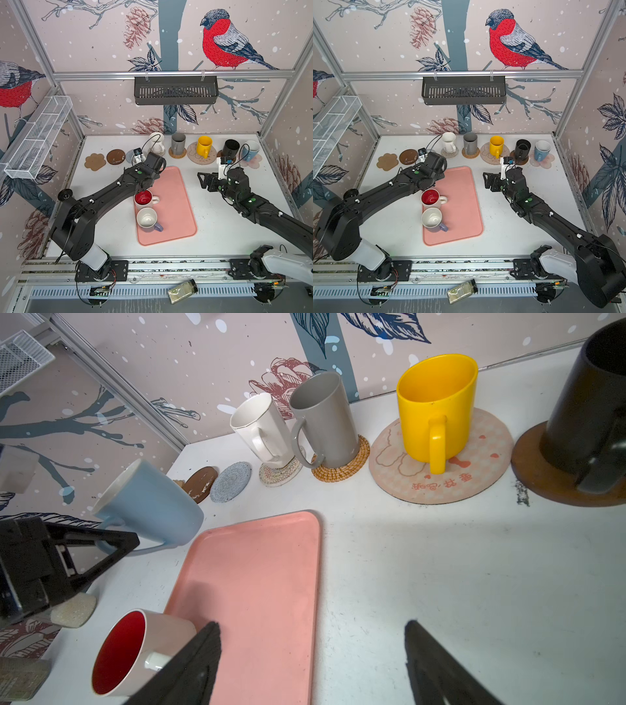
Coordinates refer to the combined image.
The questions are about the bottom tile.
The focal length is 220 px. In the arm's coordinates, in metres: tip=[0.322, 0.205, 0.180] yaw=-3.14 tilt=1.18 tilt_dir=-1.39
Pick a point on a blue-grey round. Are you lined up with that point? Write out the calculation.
Blue-grey round: pixel (231, 481)
Where the gripper would land, going straight down: (377, 665)
Error right in the image: about -0.259 m
Error up in the image: about 0.326 m
Image right, in the arm's axes = (cos(yaw), sin(yaw)) = (cos(-3.14), sin(-3.14)) = (-1.000, -0.002)
Image up, in the arm's axes = (-sin(yaw), cos(yaw)) = (0.002, -1.000)
Move = error right * image right + error up * image up = -0.259 * (-1.000, -0.002) + 0.326 * (0.002, -1.000) = (0.260, -0.325) m
Target = tip + move = (0.322, 0.205) + (0.260, -0.325) = (0.582, -0.120) m
Length of the move = sqrt(0.260^2 + (-0.325)^2) = 0.416 m
Lined up (within 0.02 m)? 0.416 >= 0.02, so no
